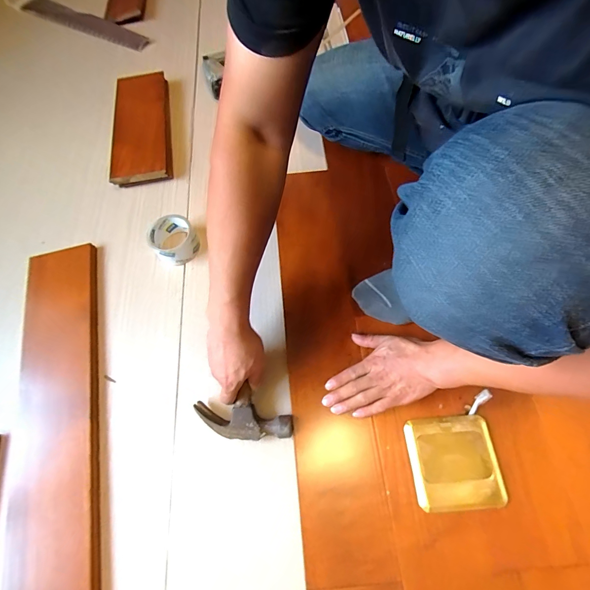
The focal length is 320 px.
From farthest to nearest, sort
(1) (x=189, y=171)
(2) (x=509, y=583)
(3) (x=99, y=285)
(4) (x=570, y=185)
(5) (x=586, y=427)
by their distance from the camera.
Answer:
(1) (x=189, y=171)
(3) (x=99, y=285)
(5) (x=586, y=427)
(2) (x=509, y=583)
(4) (x=570, y=185)

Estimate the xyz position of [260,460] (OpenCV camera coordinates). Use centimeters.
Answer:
(-5.5, 26.3, 50.7)

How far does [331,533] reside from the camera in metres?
0.44

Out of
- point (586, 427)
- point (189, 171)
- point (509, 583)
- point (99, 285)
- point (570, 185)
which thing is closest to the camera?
point (570, 185)

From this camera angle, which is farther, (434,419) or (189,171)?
(189,171)

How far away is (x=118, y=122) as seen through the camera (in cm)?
81.6

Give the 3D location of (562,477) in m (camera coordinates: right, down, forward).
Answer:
(0.383, 0.262, 0.464)

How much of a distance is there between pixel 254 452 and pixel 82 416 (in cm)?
31.0

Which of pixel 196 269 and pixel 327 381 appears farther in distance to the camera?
pixel 196 269

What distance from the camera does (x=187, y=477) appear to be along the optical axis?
0.50m

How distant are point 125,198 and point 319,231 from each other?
47.4cm

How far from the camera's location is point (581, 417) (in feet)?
1.61

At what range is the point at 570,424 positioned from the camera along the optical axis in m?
0.49

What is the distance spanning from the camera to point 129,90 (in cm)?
85.7

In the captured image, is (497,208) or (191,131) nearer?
(497,208)

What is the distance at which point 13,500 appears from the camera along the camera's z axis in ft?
1.57

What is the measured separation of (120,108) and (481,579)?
1.17 m

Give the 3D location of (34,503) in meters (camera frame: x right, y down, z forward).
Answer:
(-0.395, 0.316, 0.475)

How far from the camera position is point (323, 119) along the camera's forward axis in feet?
2.18

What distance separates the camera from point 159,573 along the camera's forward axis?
0.44 m

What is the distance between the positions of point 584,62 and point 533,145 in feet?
0.18

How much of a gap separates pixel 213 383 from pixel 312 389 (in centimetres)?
16.8

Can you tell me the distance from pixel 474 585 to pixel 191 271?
0.65 m
